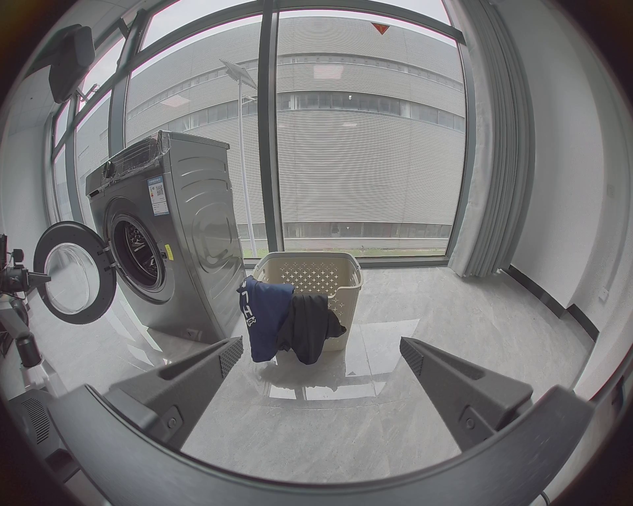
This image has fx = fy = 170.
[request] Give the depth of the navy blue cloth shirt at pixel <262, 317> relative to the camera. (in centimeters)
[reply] 50.6 centimeters or so.
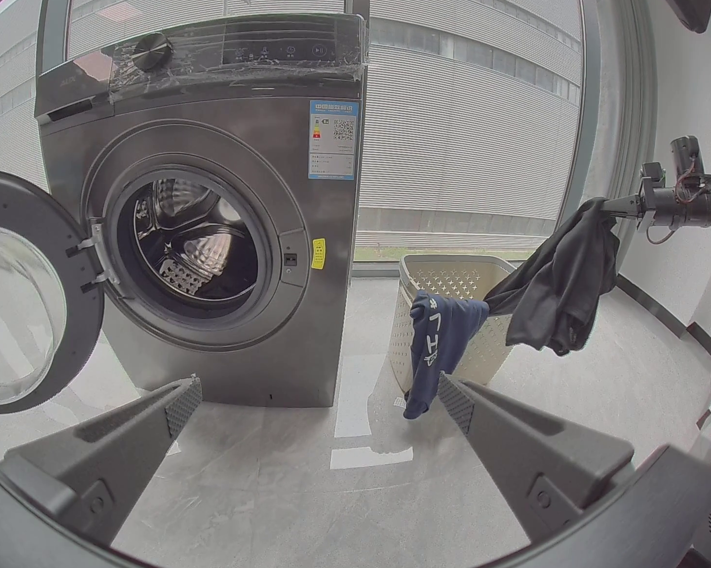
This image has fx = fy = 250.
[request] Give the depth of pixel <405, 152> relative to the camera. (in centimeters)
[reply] 108.4 centimeters or so.
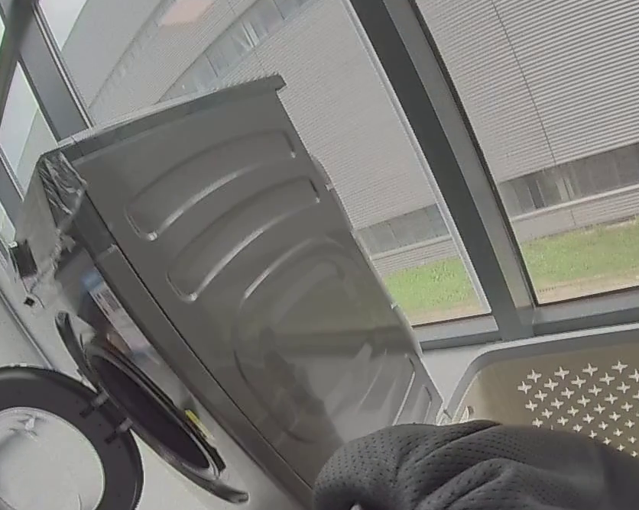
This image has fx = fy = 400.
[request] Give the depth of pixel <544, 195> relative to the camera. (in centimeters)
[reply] 86.4 centimeters or so.
